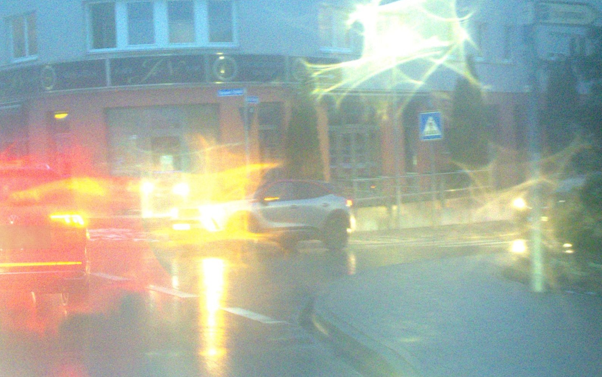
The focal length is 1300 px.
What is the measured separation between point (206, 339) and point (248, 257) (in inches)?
384

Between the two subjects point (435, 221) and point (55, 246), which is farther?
point (435, 221)

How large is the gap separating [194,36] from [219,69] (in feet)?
3.64

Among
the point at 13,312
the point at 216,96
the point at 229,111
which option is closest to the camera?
the point at 13,312

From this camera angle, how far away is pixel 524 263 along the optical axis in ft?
51.6

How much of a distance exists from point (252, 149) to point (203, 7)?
3963 millimetres

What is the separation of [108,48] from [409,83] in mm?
10121

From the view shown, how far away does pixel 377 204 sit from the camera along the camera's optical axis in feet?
118

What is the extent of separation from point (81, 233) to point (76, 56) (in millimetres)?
21895

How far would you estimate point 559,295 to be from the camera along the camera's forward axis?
1321cm

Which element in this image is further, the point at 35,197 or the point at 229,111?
the point at 229,111

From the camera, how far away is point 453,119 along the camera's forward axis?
35558 mm

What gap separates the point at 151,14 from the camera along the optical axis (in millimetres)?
34254

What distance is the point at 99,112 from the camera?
113ft

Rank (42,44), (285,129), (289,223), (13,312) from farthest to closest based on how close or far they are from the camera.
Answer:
(285,129) > (42,44) > (289,223) > (13,312)

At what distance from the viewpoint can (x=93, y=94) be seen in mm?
34502

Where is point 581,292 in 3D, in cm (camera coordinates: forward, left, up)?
(1373, -295, -109)

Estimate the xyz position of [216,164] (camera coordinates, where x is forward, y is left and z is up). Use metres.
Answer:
(35.64, 2.30, 0.66)

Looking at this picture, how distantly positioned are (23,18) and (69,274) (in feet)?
81.6

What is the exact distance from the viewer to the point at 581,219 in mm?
20619

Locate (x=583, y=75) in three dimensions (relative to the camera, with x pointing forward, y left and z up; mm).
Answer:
(17273, -3742, 1482)

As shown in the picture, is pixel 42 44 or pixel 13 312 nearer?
pixel 13 312

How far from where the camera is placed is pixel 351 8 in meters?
38.2
